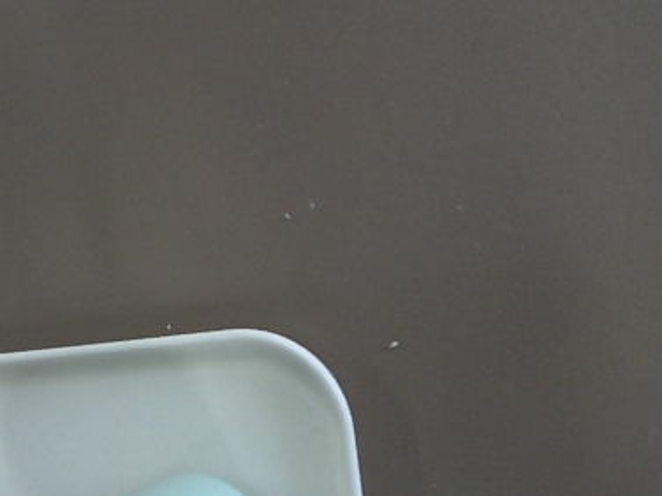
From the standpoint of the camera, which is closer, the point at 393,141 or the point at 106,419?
the point at 393,141

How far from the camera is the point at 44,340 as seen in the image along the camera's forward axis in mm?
286

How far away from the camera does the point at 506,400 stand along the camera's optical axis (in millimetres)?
258

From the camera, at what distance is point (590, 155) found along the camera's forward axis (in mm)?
249

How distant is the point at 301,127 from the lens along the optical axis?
0.264 meters

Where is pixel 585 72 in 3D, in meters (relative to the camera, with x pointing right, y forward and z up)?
(0.076, 0.247, 0.052)

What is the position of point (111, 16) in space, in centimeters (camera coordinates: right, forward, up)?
(-7.6, 27.4, 8.1)

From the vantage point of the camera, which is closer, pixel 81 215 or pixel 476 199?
pixel 476 199

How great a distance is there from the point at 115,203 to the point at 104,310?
0.124 ft

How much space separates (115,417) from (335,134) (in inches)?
4.85

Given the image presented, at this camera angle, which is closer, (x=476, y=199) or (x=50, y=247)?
(x=476, y=199)

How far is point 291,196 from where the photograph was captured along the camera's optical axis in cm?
26.6

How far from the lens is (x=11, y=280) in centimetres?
28.7

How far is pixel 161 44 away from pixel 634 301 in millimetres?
171

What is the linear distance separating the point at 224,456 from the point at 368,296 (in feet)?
0.237

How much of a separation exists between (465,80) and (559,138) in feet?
0.108

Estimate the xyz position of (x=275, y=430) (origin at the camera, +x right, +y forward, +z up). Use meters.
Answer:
(-0.018, 0.270, -0.059)

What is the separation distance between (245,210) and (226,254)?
0.016 m

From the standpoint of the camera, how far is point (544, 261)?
9.96 inches

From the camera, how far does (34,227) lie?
284 millimetres

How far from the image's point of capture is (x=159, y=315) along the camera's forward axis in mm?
277
